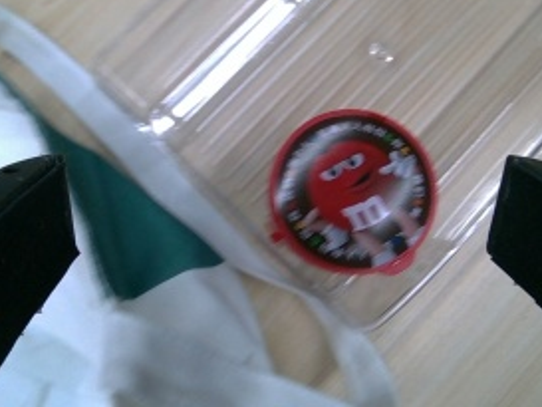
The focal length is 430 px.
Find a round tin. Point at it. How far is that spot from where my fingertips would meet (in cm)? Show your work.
Where the fingertips would meet: at (289, 193), depth ≈ 11.2 cm
Round tin: at (354, 187), depth ≈ 16.4 cm
Ahead = object depth − fingertip depth = 16.4 − 11.2 = 5.2 cm
Right of the fingertips ≈ 3.0 cm
Down from the fingertips ≈ 0.1 cm
Straight-line distance = √(ahead² + right² + down²) = √(5.2² + 3.0² + 0.1²) = 6.0 cm
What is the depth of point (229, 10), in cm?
26.4
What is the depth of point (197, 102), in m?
0.254
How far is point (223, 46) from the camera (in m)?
0.260
